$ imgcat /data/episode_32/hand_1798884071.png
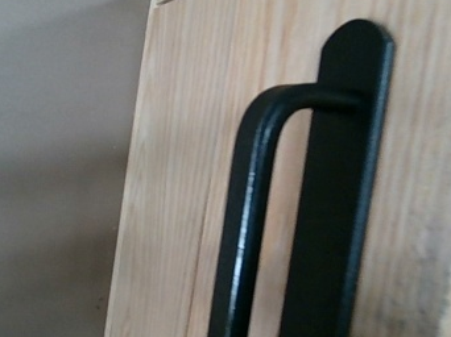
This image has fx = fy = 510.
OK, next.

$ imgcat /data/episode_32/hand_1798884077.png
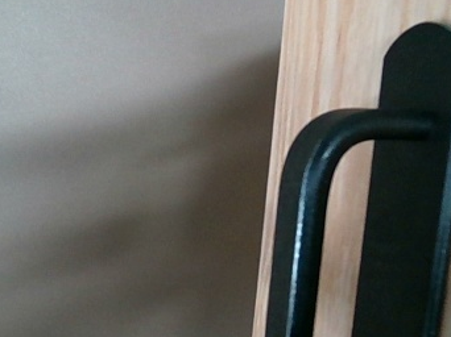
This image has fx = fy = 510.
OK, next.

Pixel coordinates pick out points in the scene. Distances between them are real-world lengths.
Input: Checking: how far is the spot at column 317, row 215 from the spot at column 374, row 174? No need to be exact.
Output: ~40 millimeters.
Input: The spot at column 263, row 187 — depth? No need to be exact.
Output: ~411 millimeters.
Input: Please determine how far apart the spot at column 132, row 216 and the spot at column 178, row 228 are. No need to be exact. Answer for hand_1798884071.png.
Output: ~92 millimeters.
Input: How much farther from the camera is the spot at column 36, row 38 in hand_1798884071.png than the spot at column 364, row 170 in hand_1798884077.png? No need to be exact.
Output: 199 millimeters.
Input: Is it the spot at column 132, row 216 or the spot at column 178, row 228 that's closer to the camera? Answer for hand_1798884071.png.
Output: The spot at column 178, row 228.
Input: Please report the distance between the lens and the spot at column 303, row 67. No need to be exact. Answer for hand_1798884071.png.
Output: ~192 millimeters.
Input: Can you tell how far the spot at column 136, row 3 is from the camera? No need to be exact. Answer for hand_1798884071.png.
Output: ~386 millimeters.
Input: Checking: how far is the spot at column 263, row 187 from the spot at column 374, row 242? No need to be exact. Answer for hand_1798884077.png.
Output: ~263 millimeters.
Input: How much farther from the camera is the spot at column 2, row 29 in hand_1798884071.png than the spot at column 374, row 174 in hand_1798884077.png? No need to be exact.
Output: 192 millimeters.
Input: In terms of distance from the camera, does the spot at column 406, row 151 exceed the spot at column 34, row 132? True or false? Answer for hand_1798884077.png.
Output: False.
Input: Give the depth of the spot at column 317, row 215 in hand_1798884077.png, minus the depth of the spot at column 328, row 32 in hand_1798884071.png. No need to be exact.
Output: -64 millimeters.
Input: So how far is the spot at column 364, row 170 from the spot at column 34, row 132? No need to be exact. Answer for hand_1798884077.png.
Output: ~254 millimeters.
